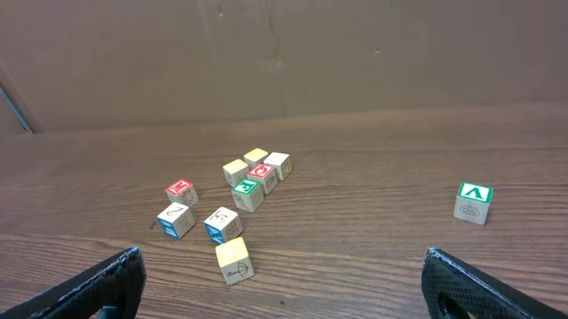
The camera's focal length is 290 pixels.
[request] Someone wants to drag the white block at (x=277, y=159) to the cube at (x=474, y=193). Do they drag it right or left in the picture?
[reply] right
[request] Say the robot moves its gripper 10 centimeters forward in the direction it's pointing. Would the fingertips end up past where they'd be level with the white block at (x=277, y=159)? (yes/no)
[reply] No
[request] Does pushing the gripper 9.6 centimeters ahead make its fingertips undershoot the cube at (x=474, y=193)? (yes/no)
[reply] Yes
